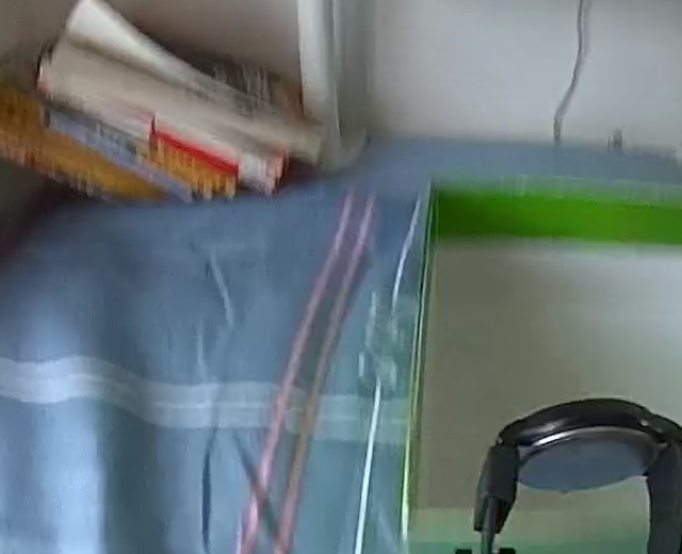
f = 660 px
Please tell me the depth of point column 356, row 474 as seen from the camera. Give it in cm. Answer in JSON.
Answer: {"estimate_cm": 27.2}
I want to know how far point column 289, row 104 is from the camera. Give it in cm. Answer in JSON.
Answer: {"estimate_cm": 53.8}
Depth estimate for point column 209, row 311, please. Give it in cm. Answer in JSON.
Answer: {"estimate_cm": 38.3}
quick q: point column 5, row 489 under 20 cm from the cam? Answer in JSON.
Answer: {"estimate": false}
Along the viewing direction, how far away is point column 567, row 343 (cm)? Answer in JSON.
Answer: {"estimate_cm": 32.5}
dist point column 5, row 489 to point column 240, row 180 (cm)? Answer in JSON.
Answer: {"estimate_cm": 28.3}
